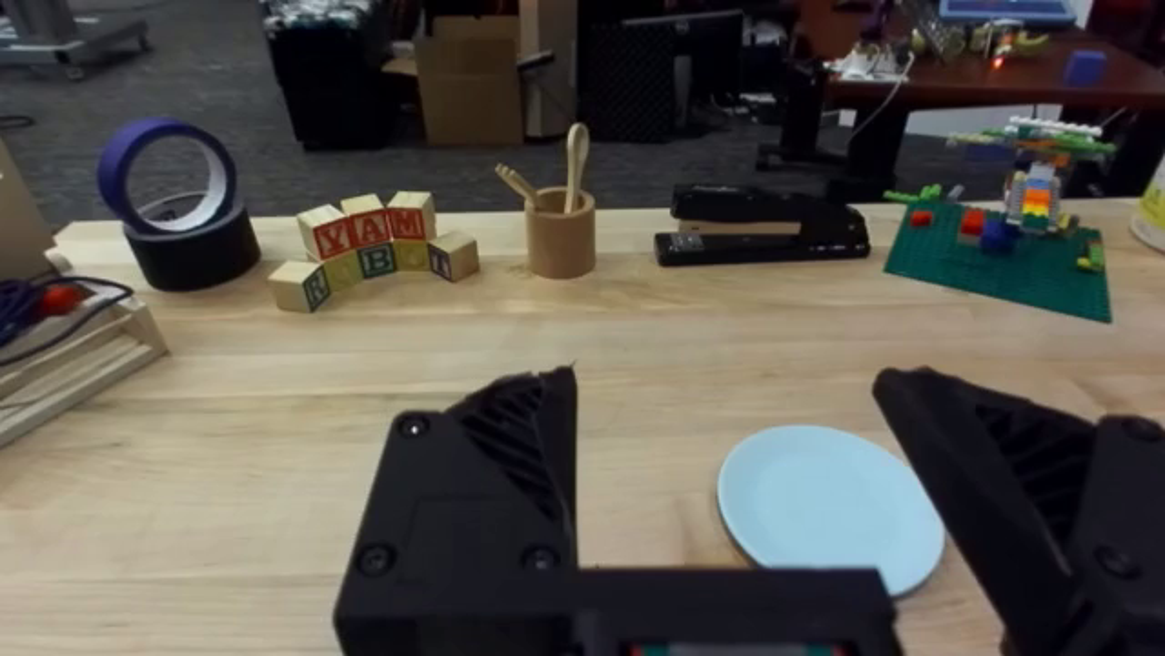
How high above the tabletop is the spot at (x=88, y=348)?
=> 2.4 centimeters
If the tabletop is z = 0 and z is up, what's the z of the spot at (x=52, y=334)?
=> 3.9 centimeters
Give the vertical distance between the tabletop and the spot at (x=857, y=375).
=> 0.0 centimeters
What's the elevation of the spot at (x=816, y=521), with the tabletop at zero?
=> 0.0 centimeters
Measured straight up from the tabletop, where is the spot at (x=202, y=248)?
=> 3.6 centimeters
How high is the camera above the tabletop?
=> 29.6 centimeters
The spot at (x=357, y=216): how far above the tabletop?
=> 5.8 centimeters
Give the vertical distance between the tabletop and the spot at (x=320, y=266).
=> 2.9 centimeters
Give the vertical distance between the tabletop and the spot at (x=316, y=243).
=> 4.6 centimeters
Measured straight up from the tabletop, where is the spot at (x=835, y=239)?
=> 1.8 centimeters
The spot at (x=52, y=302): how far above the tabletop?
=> 5.1 centimeters
